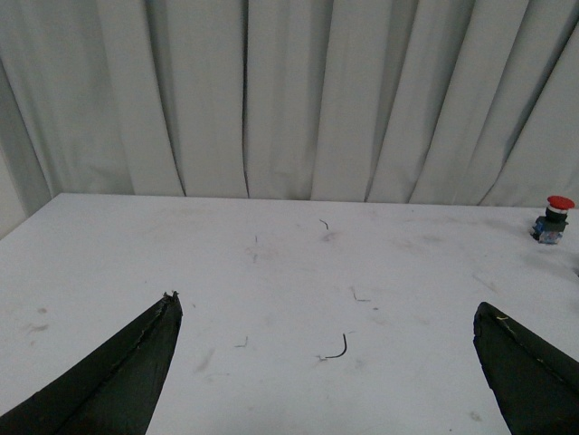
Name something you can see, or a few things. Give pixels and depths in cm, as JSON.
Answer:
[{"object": "red button", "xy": [553, 219], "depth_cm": 58.7}]

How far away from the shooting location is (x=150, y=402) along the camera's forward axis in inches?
3.36

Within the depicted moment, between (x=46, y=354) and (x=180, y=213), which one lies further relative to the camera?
(x=180, y=213)

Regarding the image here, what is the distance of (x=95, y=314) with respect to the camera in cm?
43.4

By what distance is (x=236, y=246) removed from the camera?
1.863ft

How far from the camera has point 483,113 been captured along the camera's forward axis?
571 millimetres

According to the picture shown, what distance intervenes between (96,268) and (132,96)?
0.27 meters

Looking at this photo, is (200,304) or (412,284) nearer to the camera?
(200,304)

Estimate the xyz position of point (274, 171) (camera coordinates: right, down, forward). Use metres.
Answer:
(-0.028, -0.093, 0.663)

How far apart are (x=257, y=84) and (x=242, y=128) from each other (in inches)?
3.21

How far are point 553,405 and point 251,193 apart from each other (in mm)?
640

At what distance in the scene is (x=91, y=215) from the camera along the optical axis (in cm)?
62.9

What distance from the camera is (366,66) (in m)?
0.54

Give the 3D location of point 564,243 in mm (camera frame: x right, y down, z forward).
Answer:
(466, 35, 607)

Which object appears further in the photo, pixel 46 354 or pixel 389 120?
pixel 389 120

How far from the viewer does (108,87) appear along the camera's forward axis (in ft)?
1.89

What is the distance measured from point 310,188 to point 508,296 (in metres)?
0.37

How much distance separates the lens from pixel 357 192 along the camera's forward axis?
0.69 meters
